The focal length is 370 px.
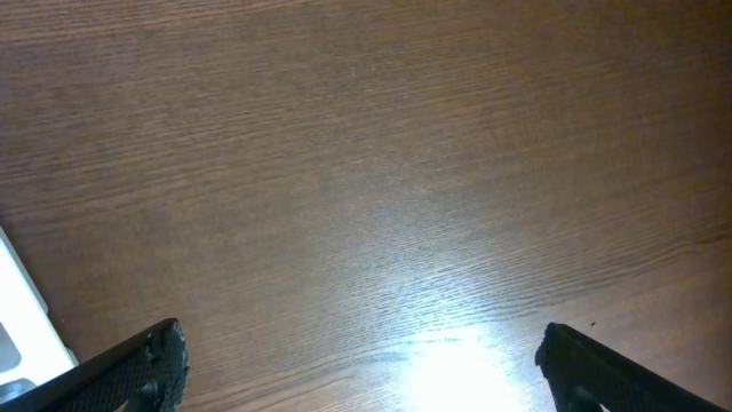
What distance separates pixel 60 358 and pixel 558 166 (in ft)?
1.273

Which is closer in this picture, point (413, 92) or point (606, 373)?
point (606, 373)

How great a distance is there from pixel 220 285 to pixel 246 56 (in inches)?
6.02

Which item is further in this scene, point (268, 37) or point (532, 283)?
point (532, 283)

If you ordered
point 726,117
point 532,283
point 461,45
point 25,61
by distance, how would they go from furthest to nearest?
point 726,117, point 532,283, point 461,45, point 25,61

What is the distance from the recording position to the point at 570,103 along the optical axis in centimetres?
30.0

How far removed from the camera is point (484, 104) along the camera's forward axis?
0.921 feet

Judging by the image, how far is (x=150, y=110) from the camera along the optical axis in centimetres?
22.5

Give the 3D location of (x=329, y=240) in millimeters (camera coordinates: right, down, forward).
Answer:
(-24, 26, 270)

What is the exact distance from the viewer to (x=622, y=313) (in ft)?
1.182

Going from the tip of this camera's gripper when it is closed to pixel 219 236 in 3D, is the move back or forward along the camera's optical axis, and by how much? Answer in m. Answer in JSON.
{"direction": "forward", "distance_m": 0.154}

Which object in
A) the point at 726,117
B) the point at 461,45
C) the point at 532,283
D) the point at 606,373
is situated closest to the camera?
the point at 606,373

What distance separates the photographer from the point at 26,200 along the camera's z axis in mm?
218

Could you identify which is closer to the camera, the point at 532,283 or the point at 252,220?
the point at 252,220

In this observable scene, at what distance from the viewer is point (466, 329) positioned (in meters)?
0.315

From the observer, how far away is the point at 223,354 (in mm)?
265

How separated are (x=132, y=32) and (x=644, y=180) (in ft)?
1.372

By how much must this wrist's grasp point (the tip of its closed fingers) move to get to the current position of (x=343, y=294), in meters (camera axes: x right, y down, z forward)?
(-0.014, 0.033, 0.185)

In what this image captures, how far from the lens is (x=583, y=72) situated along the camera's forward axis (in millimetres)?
298

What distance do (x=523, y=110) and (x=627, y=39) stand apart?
0.368 ft

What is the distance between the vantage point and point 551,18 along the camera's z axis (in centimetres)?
28.2

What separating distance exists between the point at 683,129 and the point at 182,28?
0.420 metres

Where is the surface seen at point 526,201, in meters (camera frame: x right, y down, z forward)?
(0.136, -0.002, 0.307)

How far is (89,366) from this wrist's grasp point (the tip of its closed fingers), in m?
0.057

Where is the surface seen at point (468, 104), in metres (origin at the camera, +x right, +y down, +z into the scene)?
(0.079, -0.075, 0.277)

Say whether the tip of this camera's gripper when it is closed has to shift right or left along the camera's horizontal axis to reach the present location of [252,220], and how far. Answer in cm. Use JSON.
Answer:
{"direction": "left", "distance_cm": 7.5}

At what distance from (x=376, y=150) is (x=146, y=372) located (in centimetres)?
21.0
